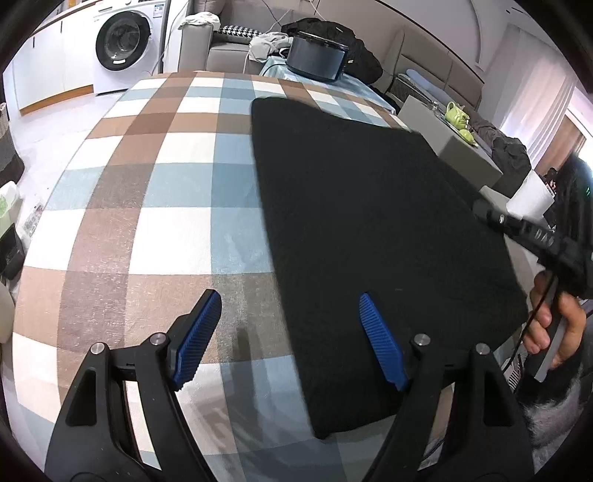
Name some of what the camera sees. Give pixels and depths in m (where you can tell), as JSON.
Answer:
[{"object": "checked cloth", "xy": [155, 185], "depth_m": 0.220}, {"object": "black garment", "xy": [363, 223]}]

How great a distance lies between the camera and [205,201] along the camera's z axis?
0.737 feet

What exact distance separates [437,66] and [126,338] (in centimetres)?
388.1

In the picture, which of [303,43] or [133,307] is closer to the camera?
[133,307]

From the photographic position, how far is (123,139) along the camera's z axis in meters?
0.252

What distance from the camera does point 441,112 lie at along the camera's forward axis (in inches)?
35.59

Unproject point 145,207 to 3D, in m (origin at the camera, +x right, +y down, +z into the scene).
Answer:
(-0.146, -0.027, 0.200)

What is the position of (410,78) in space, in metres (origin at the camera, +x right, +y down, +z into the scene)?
(1.475, -1.879, 2.006)

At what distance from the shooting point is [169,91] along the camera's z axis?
37.1 centimetres

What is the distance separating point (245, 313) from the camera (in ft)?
0.560

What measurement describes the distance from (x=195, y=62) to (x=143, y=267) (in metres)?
1.782

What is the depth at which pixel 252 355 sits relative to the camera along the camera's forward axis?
0.498 ft

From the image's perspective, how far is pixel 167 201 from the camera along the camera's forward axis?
0.212 meters

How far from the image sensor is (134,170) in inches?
8.81

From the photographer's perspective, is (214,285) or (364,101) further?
(364,101)

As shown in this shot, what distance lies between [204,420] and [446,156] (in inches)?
40.29

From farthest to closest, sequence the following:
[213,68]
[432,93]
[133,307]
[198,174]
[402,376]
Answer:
[432,93] → [213,68] → [198,174] → [133,307] → [402,376]
